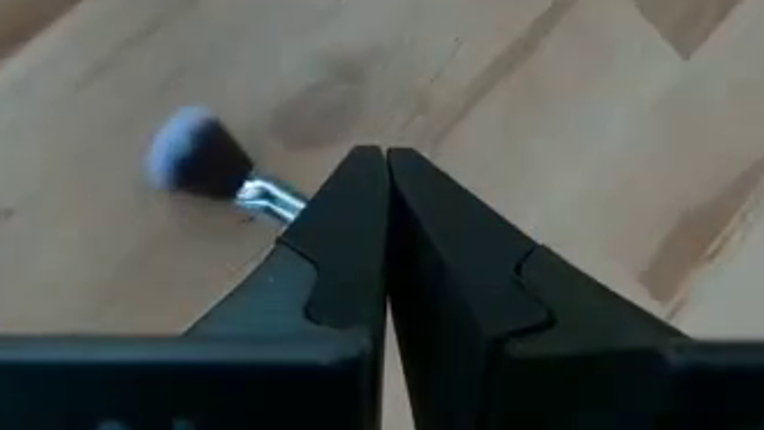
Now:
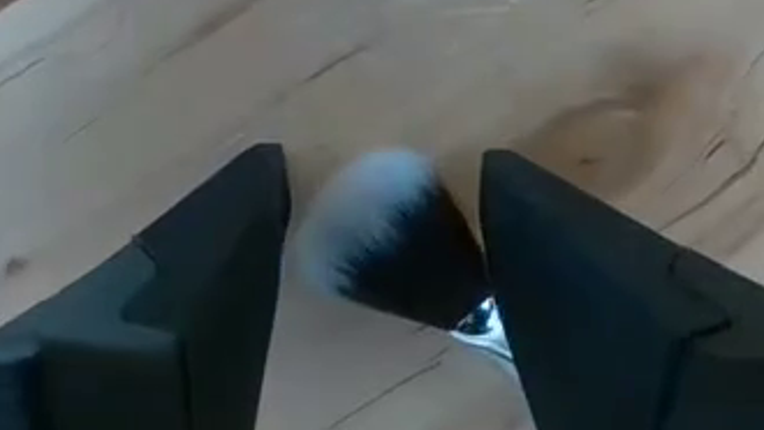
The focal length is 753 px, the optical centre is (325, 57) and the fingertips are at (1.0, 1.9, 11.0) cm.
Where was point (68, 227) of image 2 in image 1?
[33, 187]
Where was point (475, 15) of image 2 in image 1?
[240, 44]
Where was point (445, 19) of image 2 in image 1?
[226, 49]
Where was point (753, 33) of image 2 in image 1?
[402, 35]
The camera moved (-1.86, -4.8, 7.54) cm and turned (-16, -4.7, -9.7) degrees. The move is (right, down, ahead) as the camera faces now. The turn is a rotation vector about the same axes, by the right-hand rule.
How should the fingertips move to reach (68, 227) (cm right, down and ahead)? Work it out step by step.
Match in image 1: (33, 187)
Lens distortion: small
Without the rotation = (33, 187) rotated by (16, 4.7, 9.7) degrees = (103, -69)
Shift in y = -69 - 227 = -296 px
Pixels from centre = -69 - 57 = -126 px
Depth = (focal length · move down - pixels from centre · move ahead) / shift = (753 · (-4.8) - (-126) · 7.54) / (-296) = (-3614.4 - (-950.04)) / (-296) = -2664.36 / (-296) = 9.0 cm
Right of the camera = (x - centre x) · depth / focal length = (68 - 325) · 9.0 / 753 = -3.1 cm
Down from the camera = (y - centre y) · depth / focal length = (227 - 57) · 9.0 / 753 = 2.0 cm
Offset = (right, down, depth) - fingertips = (-3.1, 2.0, 9.0) - (1.0, 1.9, 11.0) = (-4.1, 0.1, -2.0) cm
Between the fingers? maybe
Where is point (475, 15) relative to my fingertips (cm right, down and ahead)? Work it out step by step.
Match in image 1: (240, 44)
Lens distortion: small
Without the rotation = (240, 44) rotated by (16, 4.7, 9.7) degrees = (322, -181)
Shift in y = -181 - 15 = -196 px
Pixels from centre = -181 - 57 = -238 px
Depth = (focal length · move down - pixels from centre · move ahead) / shift = (753 · (-4.8) - (-238) · 7.54) / (-196) = (-3614.4 - (-1794.52)) / (-196) = -1819.88 / (-196) = 9.3 cm
Right of the camera = (x - centre x) · depth / focal length = (475 - 325) · 9.3 / 753 = 1.9 cm
Down from the camera = (y - centre y) · depth / focal length = (15 - 57) · 9.3 / 753 = -0.5 cm
Offset = (right, down, depth) - fingertips = (1.9, -0.5, 9.3) - (1.0, 1.9, 11.0) = (0.9, -2.4, -1.7) cm
Between the fingers? no
